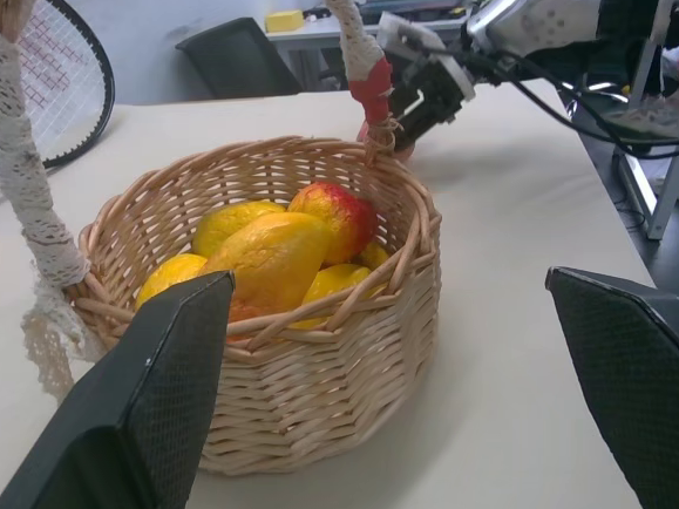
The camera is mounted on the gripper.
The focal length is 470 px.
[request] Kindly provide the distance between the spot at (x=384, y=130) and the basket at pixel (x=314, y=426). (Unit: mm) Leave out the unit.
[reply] 167
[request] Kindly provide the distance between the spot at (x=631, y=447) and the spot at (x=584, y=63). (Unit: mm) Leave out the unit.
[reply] 405
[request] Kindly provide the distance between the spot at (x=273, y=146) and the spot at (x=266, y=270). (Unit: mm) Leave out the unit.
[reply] 137
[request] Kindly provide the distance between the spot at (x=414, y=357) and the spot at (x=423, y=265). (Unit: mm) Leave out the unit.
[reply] 58
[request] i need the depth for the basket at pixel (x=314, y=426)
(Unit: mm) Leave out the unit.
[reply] 209
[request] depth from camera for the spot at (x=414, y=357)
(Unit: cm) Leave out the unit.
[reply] 25.2
